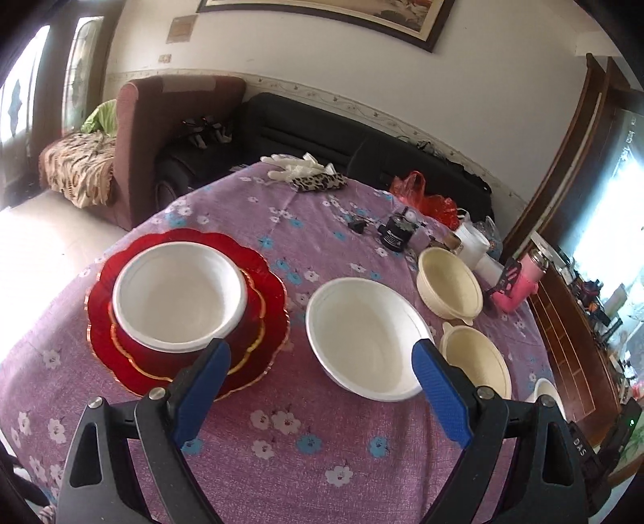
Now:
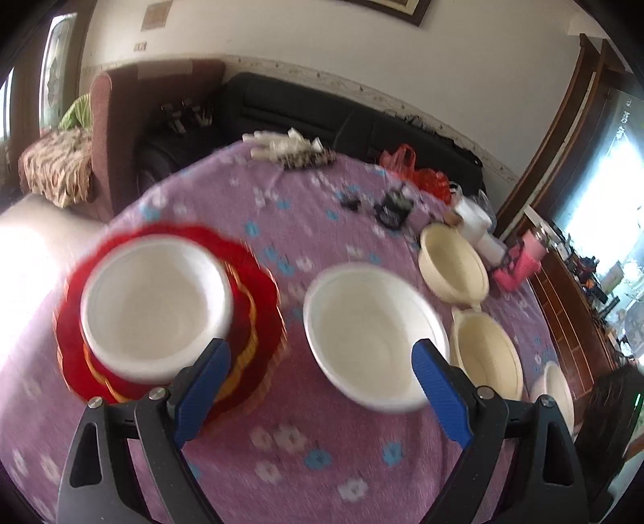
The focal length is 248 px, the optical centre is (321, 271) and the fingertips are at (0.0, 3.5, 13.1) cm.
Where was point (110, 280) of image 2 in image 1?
[140, 272]
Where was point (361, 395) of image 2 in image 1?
[355, 388]
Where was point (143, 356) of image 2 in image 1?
[166, 338]
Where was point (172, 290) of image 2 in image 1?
[194, 286]
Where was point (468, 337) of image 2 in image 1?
[458, 350]
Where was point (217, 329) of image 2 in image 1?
[231, 323]
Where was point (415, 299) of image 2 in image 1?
[409, 312]
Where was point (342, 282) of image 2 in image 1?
[343, 292]
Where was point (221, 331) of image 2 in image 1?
[233, 325]
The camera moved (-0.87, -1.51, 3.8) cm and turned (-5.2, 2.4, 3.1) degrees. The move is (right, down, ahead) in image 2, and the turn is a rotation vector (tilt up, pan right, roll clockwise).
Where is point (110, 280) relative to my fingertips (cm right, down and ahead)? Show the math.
Same point in image 1: (140, 272)
Lens distortion: significant, but it mostly cancels in the depth
Without the rotation = (140, 272) rotated by (5.2, -2.4, -3.1) degrees = (123, 260)
Disparity in y = 260 − 280 = -20 px
Pixels from centre = 260 − 271 = -11 px
Depth = (focal length × move down − pixels from centre × move ahead) ÷ disparity = (248 × (-1.51) − (-11) × 3.8) ÷ (-20) = (-374.48 − (-41.8)) ÷ (-20) = -332.68 ÷ (-20) = 16.6 cm
Right of the camera ≈ -19.4 cm
Down from the camera ≈ 0.8 cm
Offset = (right, down, depth) − fingertips = (-19.4, 0.8, 16.6) − (0.0, 3.5, 13.1) = (-19.4, -2.7, 3.5) cm
If I closed now, would that point be between the fingertips? no
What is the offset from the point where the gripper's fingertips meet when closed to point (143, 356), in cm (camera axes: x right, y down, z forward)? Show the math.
Same point in image 1: (166, 338)
Lens distortion: too large to triangulate
Depth by eye ≈ 16.1 cm
Right of the camera ≈ -15.1 cm
Down from the camera ≈ 7.2 cm
Offset = (right, down, depth) − fingertips = (-15.1, 7.2, 16.1) − (0.0, 3.5, 13.1) = (-15.1, 3.7, 3.0) cm
If I closed now, would that point be between the fingertips? no
